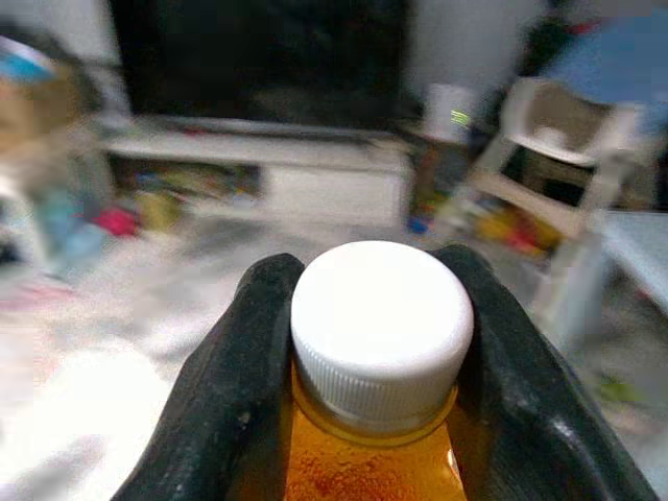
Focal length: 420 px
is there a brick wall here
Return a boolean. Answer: False
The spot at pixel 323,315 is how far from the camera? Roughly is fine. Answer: About 6 cm
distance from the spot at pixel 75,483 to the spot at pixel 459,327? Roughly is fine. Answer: About 106 cm
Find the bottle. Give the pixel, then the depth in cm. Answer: 374,438, 7 cm
